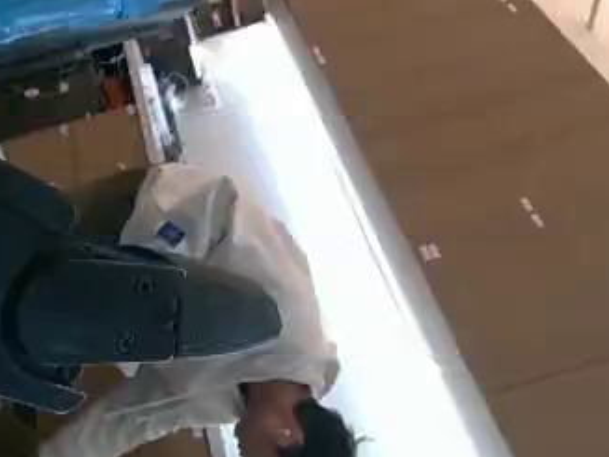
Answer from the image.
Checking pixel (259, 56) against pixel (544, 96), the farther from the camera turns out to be pixel (259, 56).
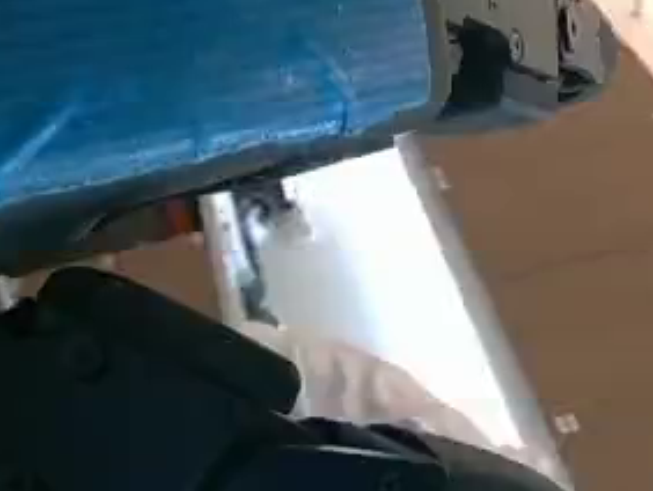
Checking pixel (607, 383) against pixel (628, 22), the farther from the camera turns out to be pixel (628, 22).
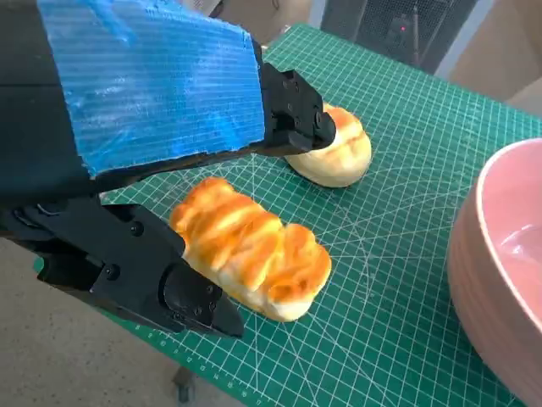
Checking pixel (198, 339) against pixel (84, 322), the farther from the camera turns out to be pixel (84, 322).
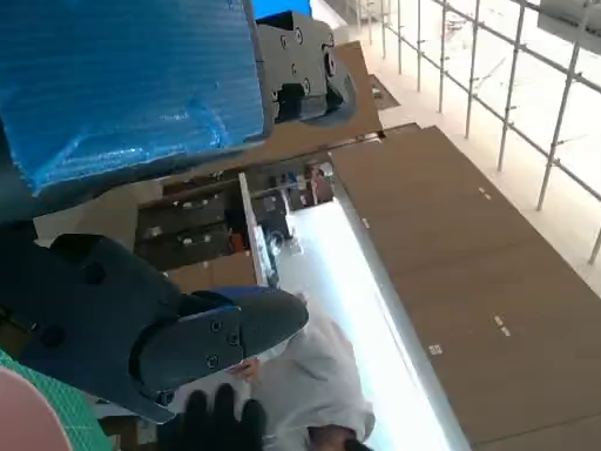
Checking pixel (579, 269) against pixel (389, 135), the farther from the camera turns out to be pixel (389, 135).
